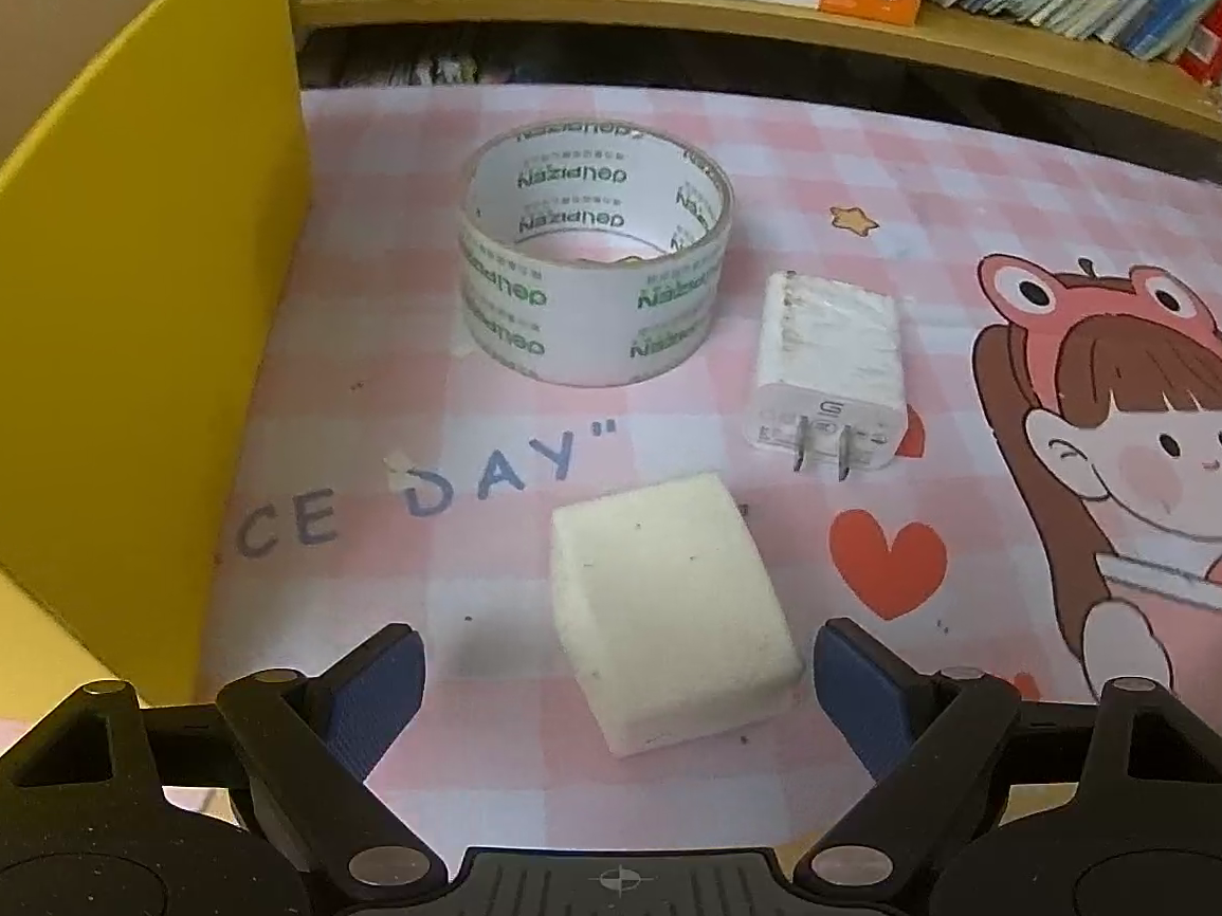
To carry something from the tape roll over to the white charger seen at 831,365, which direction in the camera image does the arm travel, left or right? Right
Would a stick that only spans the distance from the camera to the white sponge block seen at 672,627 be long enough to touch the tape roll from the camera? No
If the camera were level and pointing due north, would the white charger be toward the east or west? East
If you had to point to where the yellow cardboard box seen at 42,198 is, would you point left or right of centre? Left
